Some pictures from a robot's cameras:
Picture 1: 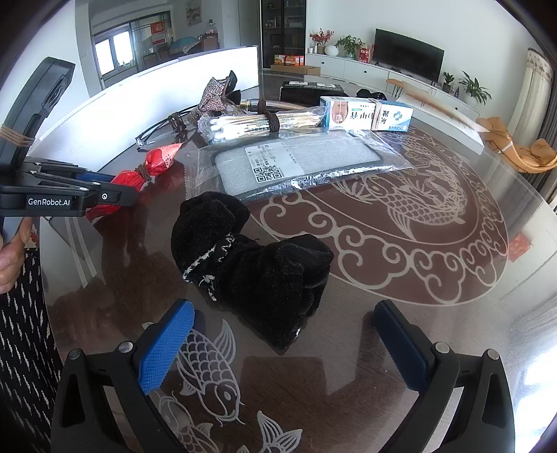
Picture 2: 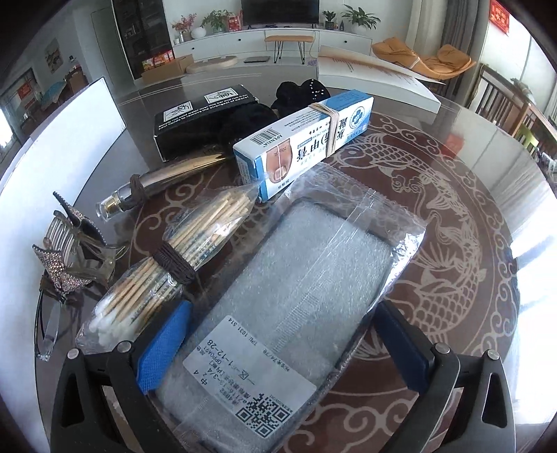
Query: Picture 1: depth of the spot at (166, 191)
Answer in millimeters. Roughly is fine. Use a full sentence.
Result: Measured from the camera, the spot at (166, 191) is 177 mm away.
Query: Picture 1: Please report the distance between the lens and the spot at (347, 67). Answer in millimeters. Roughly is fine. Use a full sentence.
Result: The spot at (347, 67) has a depth from the camera of 2023 mm.
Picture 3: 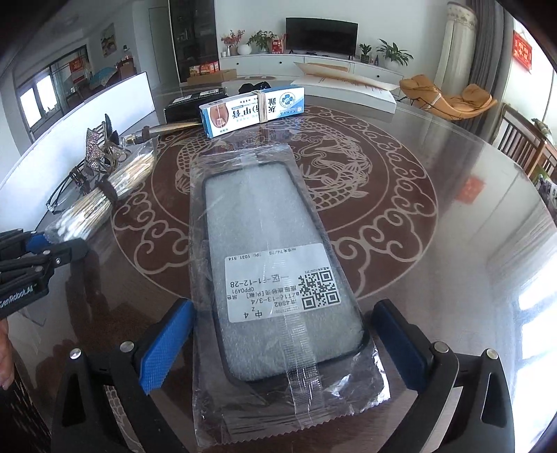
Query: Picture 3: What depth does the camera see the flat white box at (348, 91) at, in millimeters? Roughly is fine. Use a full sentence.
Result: The estimated depth of the flat white box at (348, 91) from the camera is 315 mm.
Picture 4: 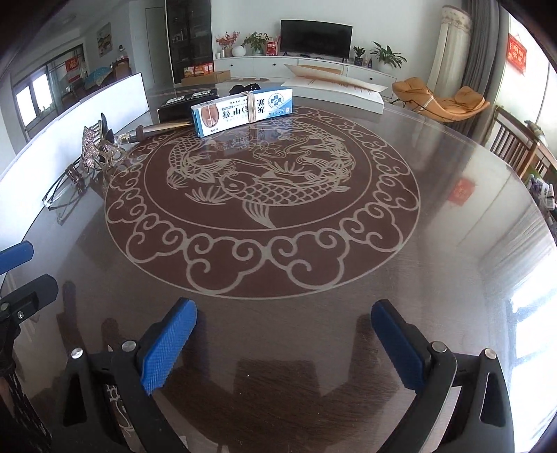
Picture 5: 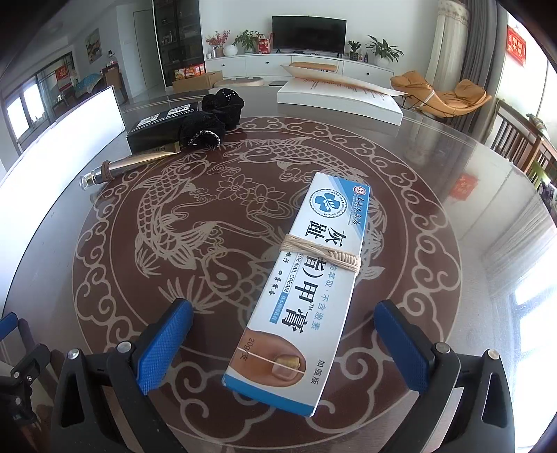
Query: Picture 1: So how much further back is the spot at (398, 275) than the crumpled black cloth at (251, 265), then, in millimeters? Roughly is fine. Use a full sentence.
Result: The difference in camera distance, the spot at (398, 275) minus the crumpled black cloth at (251, 265), is 28 mm.
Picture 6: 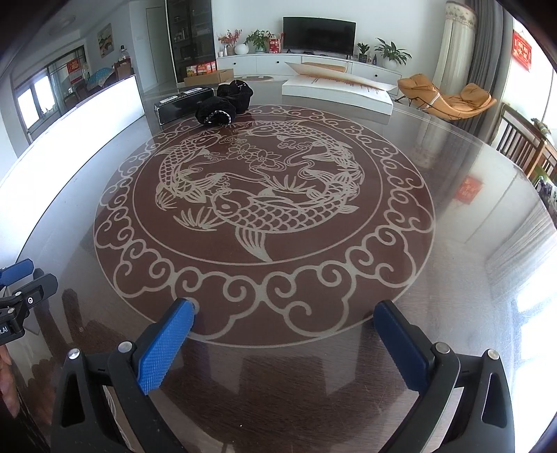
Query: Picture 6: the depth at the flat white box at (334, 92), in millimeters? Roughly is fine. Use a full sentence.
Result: The z-distance from the camera to the flat white box at (334, 92) is 308 mm.
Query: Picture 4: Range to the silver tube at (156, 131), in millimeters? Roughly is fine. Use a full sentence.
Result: Looking through the camera, the silver tube at (156, 131) is about 247 mm away.
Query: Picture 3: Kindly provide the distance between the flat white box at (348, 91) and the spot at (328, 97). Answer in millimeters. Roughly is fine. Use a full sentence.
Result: The direct distance between the flat white box at (348, 91) and the spot at (328, 97) works out to 42 mm.
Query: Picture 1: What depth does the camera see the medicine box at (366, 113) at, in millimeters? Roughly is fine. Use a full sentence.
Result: The estimated depth of the medicine box at (366, 113) from the camera is 230 mm.
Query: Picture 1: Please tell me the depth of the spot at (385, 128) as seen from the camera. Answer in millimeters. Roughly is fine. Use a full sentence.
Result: The distance between the lens and the spot at (385, 128) is 251 mm.
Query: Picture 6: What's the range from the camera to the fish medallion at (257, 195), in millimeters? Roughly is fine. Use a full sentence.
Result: The fish medallion at (257, 195) has a depth from the camera of 169 mm.
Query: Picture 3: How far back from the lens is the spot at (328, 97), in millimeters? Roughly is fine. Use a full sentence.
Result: The distance between the lens and the spot at (328, 97) is 337 mm.
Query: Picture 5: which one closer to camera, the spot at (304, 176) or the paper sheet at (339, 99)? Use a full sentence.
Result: Between the spot at (304, 176) and the paper sheet at (339, 99), the one that comes first in depth is the spot at (304, 176).
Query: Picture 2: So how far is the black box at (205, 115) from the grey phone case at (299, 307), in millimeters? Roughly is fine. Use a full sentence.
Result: The real-world distance between the black box at (205, 115) and the grey phone case at (299, 307) is approximately 172 mm.
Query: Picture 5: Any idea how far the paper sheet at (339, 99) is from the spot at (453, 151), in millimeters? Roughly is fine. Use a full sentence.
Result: Going straight from the paper sheet at (339, 99) to the spot at (453, 151) covers 208 mm.
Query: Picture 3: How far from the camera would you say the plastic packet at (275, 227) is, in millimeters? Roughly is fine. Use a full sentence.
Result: The plastic packet at (275, 227) appears at a camera distance of 136 mm.
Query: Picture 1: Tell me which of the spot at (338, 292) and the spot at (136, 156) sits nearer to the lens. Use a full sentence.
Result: Between the spot at (136, 156) and the spot at (338, 292), the nearer to the camera turns out to be the spot at (338, 292).
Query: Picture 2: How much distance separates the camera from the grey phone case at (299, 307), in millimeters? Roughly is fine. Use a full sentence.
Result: Measured from the camera, the grey phone case at (299, 307) is 104 mm away.
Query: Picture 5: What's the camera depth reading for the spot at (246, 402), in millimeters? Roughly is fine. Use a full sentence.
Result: From the lens, the spot at (246, 402) is about 84 mm away.
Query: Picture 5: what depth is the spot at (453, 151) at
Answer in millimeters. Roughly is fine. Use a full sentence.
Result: Along the camera's viewing axis, the spot at (453, 151) is 247 mm out.
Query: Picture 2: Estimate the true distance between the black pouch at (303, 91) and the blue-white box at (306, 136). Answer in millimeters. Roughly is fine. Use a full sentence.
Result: As the crow flies, the black pouch at (303, 91) to the blue-white box at (306, 136) is 72 mm.
